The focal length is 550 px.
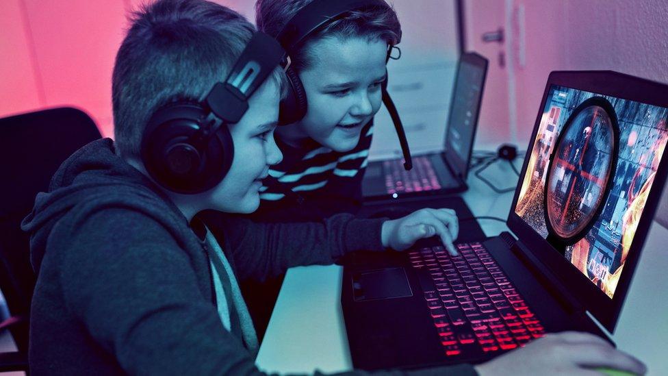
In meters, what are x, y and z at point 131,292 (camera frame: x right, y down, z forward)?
(-0.19, 0.10, 0.52)

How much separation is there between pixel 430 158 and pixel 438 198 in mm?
355

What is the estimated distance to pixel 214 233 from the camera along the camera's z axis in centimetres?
90

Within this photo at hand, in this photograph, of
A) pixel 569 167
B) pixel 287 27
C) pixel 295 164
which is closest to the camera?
pixel 569 167

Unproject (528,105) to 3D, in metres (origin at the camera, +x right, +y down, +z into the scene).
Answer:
(0.62, -0.26, 1.73)

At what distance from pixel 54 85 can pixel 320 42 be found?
2.07 m

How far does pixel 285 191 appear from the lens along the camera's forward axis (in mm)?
1157

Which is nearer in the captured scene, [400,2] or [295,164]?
[295,164]

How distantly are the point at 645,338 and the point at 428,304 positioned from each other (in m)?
0.24

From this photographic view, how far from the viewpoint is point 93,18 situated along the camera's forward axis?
8.20ft

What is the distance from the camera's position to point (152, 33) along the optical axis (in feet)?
2.18

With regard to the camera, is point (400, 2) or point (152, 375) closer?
point (152, 375)

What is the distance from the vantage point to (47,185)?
1044 mm

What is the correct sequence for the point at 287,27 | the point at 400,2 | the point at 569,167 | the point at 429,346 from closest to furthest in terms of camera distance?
the point at 429,346 → the point at 569,167 → the point at 287,27 → the point at 400,2

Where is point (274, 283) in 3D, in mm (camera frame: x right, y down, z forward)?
(-112, 179, 1021)

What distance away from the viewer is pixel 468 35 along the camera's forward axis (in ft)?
8.38

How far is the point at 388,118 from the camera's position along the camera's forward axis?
8.67 feet

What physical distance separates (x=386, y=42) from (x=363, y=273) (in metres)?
0.43

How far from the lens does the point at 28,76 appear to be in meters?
2.54

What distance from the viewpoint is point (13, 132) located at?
102 cm

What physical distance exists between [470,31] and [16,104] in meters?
2.16

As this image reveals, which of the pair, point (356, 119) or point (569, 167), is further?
point (356, 119)

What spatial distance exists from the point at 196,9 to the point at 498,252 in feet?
1.82
